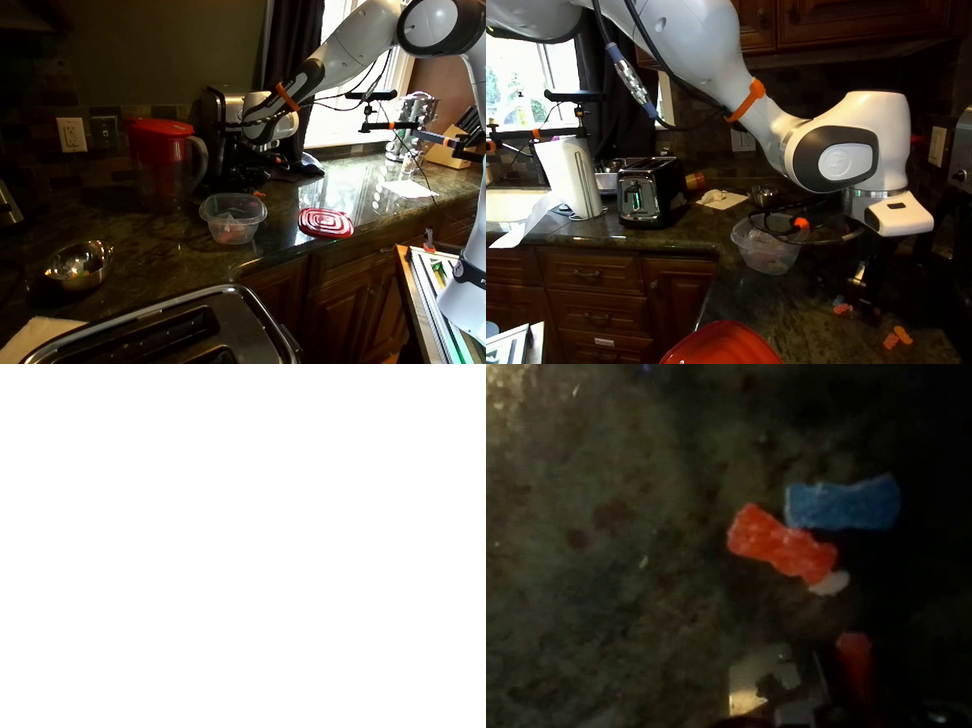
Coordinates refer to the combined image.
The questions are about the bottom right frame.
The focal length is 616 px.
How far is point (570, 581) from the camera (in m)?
0.167
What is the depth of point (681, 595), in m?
0.170
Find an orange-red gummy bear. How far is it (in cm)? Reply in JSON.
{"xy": [776, 542], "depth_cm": 15.9}
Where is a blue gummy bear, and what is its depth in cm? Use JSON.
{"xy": [845, 504], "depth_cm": 15.9}
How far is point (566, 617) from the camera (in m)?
0.171
